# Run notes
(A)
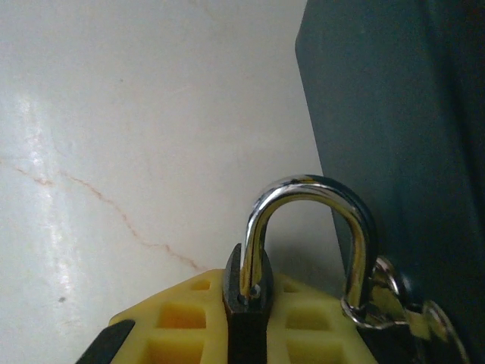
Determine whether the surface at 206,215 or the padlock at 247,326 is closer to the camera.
The padlock at 247,326
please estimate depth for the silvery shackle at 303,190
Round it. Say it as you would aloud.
Two inches
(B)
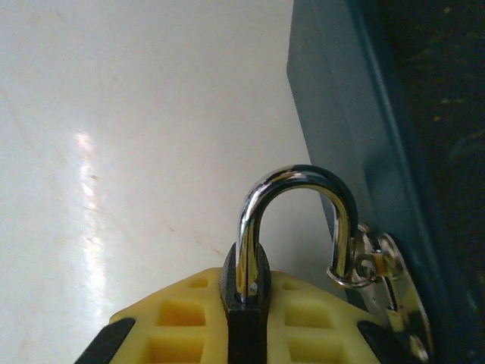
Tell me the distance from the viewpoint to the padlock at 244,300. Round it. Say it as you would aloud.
Three inches
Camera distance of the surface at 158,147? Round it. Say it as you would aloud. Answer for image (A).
Four inches
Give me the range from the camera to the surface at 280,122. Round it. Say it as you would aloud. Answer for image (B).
Five inches
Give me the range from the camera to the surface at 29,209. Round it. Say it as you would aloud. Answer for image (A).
Four inches
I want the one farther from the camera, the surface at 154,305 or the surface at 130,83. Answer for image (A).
The surface at 130,83
